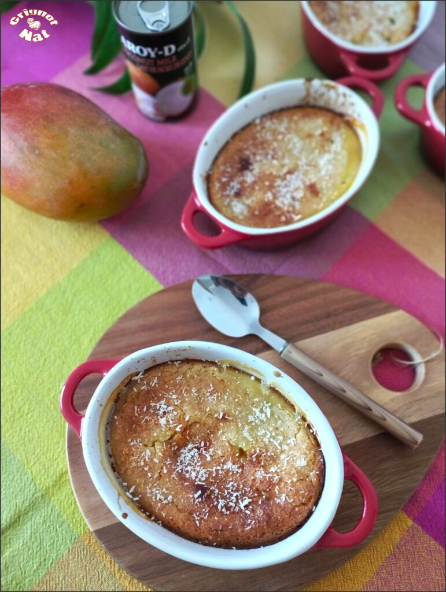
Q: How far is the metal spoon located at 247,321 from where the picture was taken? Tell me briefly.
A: Around 42.3 centimeters.
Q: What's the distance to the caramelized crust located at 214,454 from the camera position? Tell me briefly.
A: The caramelized crust located at 214,454 sits about 38.1 centimeters away.
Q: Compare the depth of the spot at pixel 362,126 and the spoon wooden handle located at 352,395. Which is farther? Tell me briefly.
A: Farther: the spot at pixel 362,126
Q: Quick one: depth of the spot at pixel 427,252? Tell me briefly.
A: It's 47.6 centimeters away.
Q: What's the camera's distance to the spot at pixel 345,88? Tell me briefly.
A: 46.6 centimeters from the camera.
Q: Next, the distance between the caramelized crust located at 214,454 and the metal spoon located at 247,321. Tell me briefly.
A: About 7.6 centimeters.
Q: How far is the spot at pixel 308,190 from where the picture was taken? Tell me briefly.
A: Around 46.0 centimeters.
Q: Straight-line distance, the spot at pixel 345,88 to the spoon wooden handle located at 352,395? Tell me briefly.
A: Just about 18.1 centimeters.
